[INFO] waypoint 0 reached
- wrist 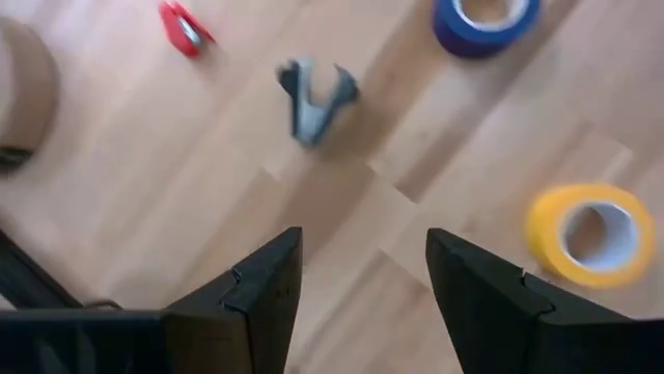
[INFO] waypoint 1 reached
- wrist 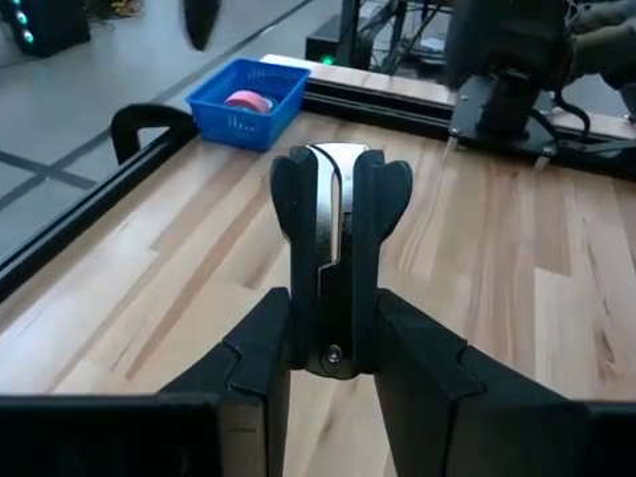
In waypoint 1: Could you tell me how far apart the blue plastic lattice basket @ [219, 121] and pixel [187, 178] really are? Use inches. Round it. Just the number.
3

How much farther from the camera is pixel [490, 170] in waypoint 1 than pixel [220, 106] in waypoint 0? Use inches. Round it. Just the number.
11

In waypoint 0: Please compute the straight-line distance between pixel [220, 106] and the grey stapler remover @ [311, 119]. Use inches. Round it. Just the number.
3

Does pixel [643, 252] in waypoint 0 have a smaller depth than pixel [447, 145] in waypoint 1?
Yes

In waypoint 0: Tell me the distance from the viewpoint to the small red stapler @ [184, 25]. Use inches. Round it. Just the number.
9

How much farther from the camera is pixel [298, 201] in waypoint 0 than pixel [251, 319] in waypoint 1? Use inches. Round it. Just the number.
6

